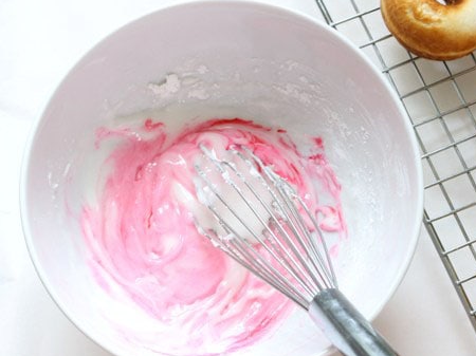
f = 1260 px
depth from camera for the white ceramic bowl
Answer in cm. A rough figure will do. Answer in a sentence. Judging by eye, the white ceramic bowl is 59 centimetres from the camera.
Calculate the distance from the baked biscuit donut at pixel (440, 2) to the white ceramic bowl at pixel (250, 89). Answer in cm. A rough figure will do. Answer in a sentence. The actual distance between the baked biscuit donut at pixel (440, 2) and the white ceramic bowl at pixel (250, 89) is close to 10 centimetres.
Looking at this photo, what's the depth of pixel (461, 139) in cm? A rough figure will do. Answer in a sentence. The scene depth at pixel (461, 139) is 60 centimetres.
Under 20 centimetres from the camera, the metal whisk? Nope
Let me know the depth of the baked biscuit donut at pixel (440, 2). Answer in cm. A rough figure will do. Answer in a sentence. The baked biscuit donut at pixel (440, 2) appears at a camera distance of 59 centimetres.
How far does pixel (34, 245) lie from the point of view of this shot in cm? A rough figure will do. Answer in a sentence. Measured from the camera, pixel (34, 245) is 53 centimetres away.
